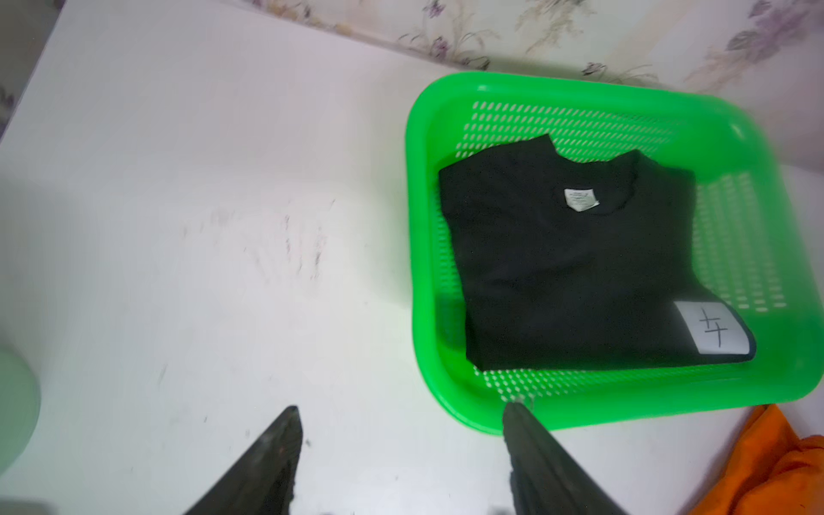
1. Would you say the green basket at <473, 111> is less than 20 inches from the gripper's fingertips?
yes
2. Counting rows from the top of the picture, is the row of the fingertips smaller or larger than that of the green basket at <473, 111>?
larger
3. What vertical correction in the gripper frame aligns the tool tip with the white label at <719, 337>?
down by 3.7 inches
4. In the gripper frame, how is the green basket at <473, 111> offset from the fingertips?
right by 2.3 inches / up by 3.1 inches / forward by 8.8 inches
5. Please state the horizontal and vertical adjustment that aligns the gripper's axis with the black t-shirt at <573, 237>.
right by 7.1 inches / down by 1.5 inches
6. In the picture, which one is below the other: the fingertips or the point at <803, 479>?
the point at <803, 479>
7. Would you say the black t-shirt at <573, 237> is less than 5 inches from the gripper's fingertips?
no
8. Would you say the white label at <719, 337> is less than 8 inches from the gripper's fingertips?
no
